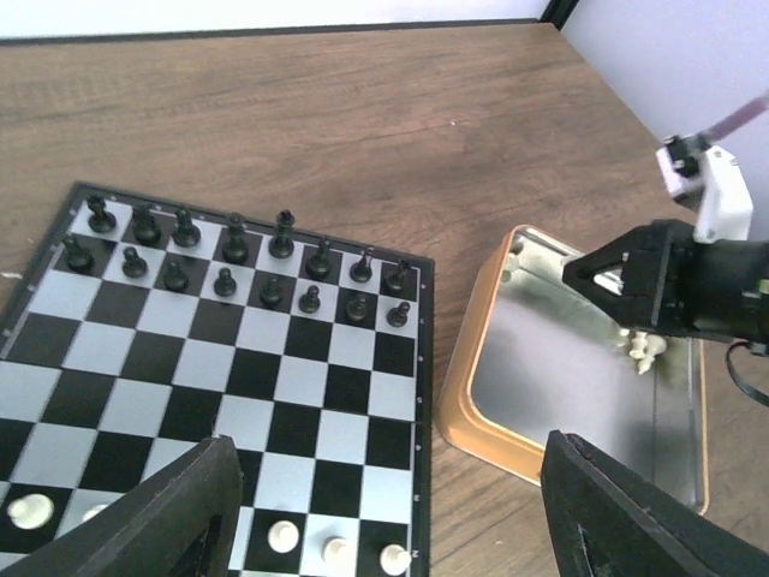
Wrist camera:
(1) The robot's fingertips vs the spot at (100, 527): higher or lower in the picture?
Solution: The robot's fingertips are higher in the picture.
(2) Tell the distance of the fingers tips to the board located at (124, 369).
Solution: My estimate: 0.253 m.
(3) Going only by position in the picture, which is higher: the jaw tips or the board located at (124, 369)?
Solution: The board located at (124, 369) is higher in the picture.
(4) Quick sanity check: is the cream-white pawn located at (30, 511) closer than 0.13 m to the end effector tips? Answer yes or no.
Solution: No
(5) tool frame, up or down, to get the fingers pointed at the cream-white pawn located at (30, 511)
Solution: Shift down.
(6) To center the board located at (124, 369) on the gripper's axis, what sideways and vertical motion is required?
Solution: It's 0.164 m to the left and 0.092 m down in the gripper's frame.
